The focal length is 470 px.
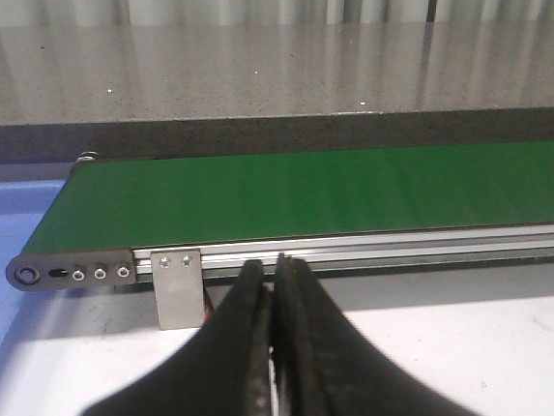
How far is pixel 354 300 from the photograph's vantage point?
0.385 m

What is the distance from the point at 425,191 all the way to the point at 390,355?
0.453 ft

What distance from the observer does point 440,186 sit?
403mm

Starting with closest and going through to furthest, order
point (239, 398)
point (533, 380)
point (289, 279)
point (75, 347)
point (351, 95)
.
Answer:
point (239, 398) < point (289, 279) < point (533, 380) < point (75, 347) < point (351, 95)

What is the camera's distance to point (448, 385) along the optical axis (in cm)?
31.6

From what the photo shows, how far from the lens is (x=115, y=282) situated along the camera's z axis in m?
0.329

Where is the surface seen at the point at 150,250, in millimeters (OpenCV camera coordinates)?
(-87, 29, 328)

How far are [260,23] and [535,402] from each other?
0.984 meters

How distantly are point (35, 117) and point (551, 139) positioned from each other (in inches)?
22.17

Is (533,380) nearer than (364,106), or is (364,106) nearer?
(533,380)

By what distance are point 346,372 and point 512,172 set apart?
0.409 m

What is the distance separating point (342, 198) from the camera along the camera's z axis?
15.19 inches

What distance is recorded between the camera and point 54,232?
344mm

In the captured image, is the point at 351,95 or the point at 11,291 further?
the point at 351,95

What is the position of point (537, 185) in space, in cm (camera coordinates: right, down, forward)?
(22.0, -1.9, 40.4)

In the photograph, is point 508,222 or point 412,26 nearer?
point 508,222

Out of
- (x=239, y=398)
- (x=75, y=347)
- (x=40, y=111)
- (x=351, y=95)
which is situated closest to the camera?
(x=239, y=398)

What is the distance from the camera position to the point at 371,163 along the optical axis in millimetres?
443

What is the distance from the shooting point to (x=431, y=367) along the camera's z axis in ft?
1.077

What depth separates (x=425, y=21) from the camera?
112.1 cm

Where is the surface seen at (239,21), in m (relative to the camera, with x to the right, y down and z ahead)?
(-0.087, -0.429, 1.078)

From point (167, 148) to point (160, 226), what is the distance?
172 mm

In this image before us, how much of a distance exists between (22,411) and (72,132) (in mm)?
277
